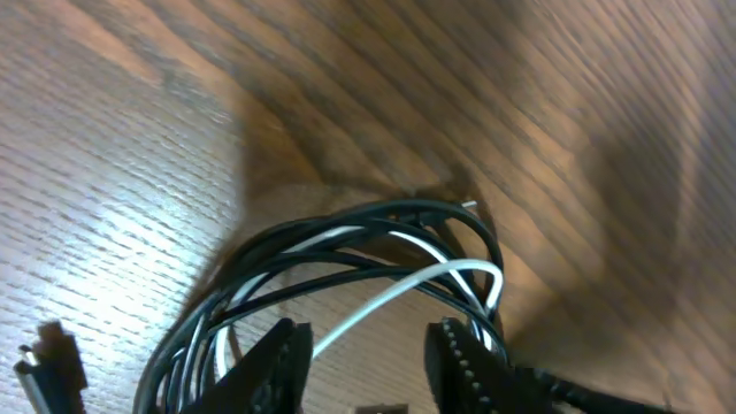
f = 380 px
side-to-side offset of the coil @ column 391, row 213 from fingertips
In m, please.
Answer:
Around 0.009 m to the right.
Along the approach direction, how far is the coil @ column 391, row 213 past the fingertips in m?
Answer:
Around 0.059 m forward.
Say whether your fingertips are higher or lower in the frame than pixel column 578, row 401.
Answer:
The fingertips are higher in the frame.
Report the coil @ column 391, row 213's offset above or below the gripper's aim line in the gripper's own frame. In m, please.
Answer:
Just 0.006 m up.
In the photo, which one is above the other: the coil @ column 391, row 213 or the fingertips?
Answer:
In the photo, the coil @ column 391, row 213 is above the fingertips.
